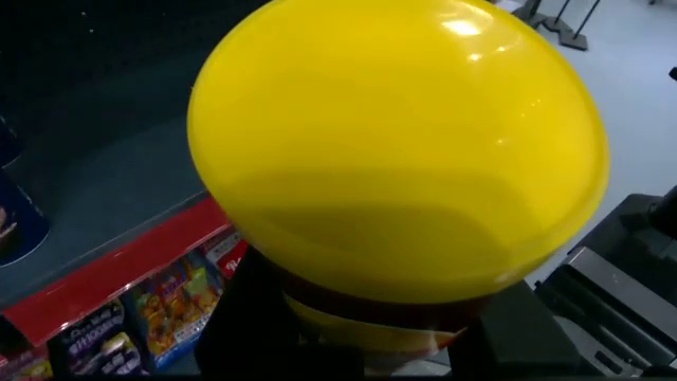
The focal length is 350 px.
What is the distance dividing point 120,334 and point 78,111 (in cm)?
40.7

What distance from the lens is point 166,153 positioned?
393mm

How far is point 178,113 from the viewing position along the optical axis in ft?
1.475

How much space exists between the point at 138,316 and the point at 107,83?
0.412 m

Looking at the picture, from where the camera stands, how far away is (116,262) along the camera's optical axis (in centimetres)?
30.8

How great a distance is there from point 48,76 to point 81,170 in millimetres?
188

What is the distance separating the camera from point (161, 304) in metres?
0.644

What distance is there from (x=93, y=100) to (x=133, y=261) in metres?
0.273

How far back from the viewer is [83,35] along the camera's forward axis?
45.4 cm

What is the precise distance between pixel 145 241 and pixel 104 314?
446mm

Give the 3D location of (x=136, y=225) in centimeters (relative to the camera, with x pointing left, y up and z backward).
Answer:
(19.3, -2.9, -32.2)

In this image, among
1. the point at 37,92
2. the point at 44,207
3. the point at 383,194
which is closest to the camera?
the point at 383,194

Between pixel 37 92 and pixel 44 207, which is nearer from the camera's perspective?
pixel 44 207

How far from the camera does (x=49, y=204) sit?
0.333 meters

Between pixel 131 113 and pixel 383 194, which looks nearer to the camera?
pixel 383 194

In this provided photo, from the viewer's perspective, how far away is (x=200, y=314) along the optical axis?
2.102ft

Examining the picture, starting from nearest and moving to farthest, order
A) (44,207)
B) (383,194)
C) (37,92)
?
(383,194) → (44,207) → (37,92)

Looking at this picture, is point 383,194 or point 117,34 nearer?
point 383,194

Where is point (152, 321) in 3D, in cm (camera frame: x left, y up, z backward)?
(34.5, -23.0, -62.4)

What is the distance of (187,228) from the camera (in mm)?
341

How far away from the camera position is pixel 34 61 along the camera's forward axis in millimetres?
433

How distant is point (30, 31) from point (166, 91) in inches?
6.27

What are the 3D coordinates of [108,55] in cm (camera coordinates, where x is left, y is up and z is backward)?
(33.2, 20.0, -48.4)
